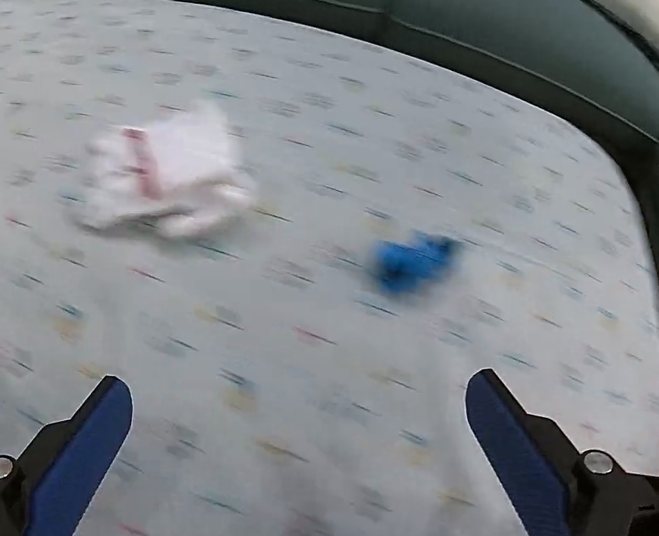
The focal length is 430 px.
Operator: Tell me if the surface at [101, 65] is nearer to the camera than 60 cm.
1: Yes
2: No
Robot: 1
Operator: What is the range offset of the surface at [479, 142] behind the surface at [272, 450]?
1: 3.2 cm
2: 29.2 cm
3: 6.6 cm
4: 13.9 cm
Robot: 4
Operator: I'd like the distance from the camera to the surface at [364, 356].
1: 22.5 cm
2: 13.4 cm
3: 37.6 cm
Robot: 1
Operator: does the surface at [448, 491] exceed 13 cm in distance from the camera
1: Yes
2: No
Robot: 1
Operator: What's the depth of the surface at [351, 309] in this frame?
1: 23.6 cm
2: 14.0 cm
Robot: 1
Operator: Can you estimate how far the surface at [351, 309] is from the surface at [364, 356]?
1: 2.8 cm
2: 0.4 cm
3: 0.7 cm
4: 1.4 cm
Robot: 1
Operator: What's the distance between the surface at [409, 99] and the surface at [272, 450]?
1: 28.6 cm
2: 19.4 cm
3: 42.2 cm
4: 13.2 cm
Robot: 1
